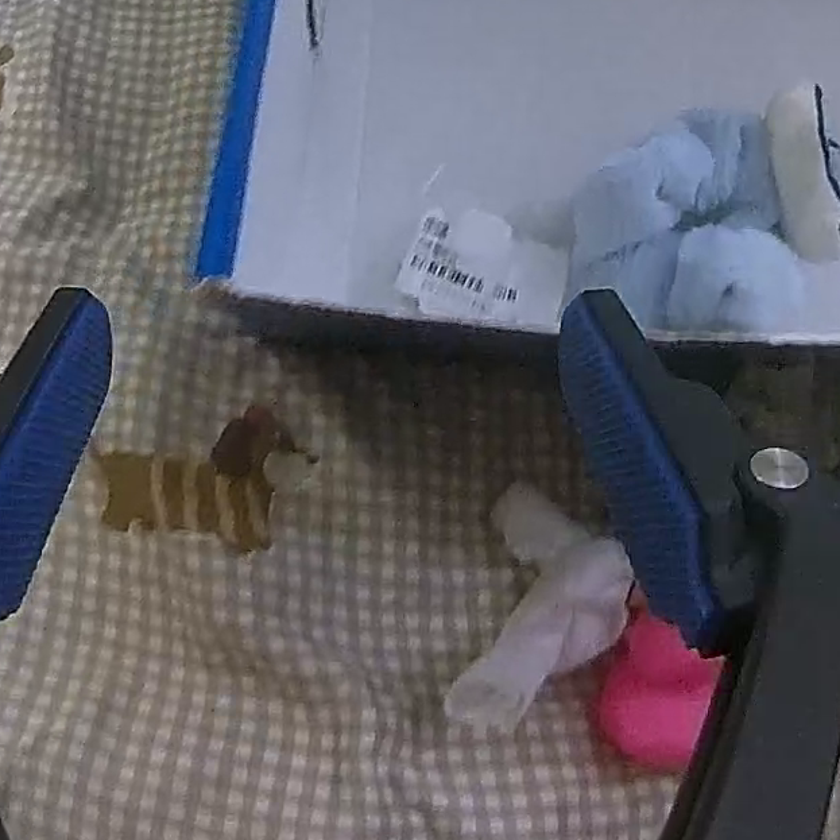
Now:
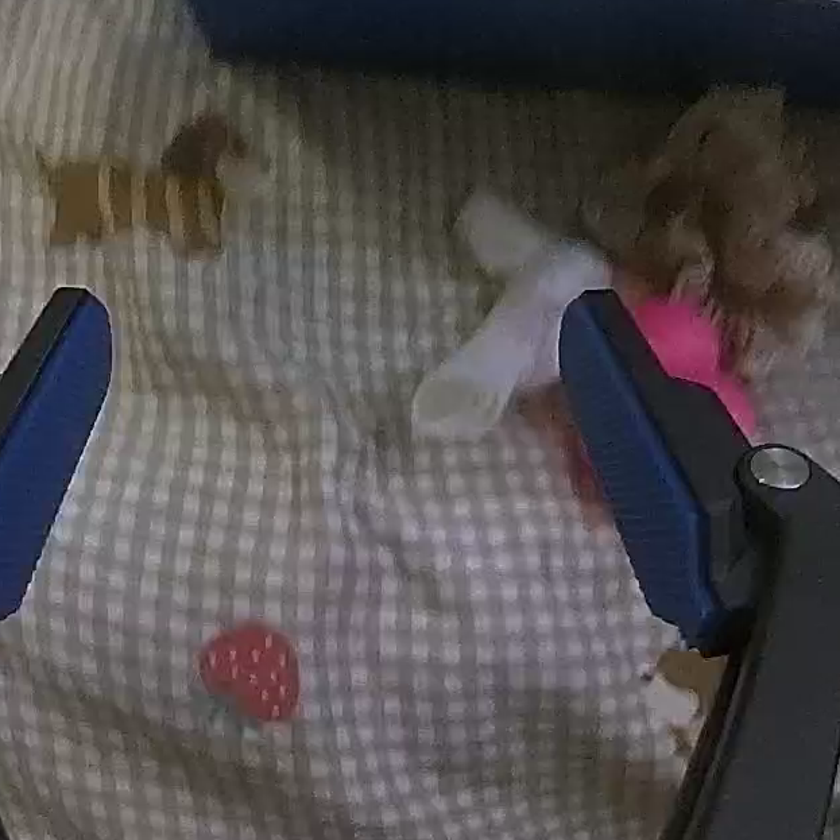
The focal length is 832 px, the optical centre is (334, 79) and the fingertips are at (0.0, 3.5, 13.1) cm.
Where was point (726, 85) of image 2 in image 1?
[760, 365]
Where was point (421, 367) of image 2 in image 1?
[455, 648]
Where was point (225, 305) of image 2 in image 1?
[273, 600]
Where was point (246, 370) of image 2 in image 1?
[292, 661]
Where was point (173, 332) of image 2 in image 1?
[223, 625]
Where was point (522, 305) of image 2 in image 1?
[553, 599]
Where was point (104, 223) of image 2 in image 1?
[157, 517]
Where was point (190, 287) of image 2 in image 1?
[240, 585]
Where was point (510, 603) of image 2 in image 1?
out of view
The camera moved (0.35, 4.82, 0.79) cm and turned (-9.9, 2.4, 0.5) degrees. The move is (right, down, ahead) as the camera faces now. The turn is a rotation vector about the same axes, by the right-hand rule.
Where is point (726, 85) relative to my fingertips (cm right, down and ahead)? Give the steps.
Same point in image 1: (760, 365)
Lens distortion: too large to triangulate
Depth ≈ 24.1 cm
Right of the camera ≈ 12.3 cm
Down from the camera ≈ 0.2 cm
From the fingertips = (right, down, depth) - fingertips = (12.3, 0.2, 24.1) - (0.0, 3.5, 13.1) = (12.3, -3.3, 11.0) cm
If I closed now, would that point be between the fingertips? no
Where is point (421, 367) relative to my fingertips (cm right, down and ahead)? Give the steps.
Same point in image 1: (455, 648)
Lens distortion: too large to triangulate
Depth ≈ 21.1 cm
Right of the camera ≈ 2.3 cm
Down from the camera ≈ 7.6 cm
From the fingertips = (right, down, depth) - fingertips = (2.3, 7.6, 21.1) - (0.0, 3.5, 13.1) = (2.3, 4.1, 8.0) cm
If I closed now, would that point be between the fingertips? no
